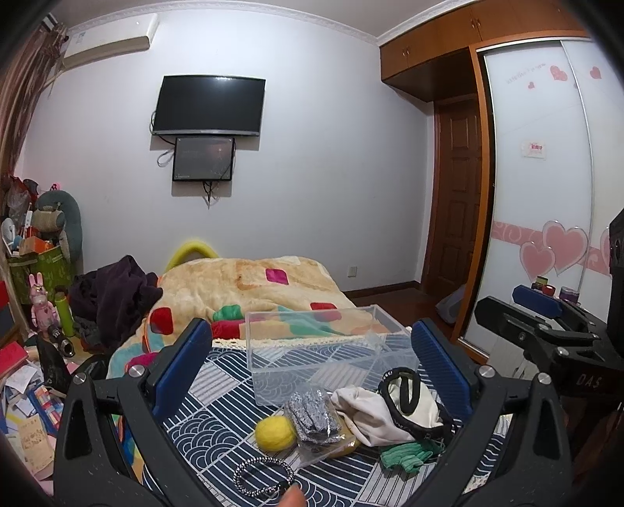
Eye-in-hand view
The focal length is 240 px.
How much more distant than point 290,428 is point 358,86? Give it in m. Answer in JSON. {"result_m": 1.47}
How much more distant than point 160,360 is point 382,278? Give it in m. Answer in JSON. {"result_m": 2.19}
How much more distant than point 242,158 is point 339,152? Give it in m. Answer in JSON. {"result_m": 0.28}
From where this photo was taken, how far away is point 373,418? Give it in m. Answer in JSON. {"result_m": 0.20}
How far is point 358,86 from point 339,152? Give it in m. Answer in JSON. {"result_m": 0.67}
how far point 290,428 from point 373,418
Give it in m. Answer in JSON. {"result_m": 0.09}
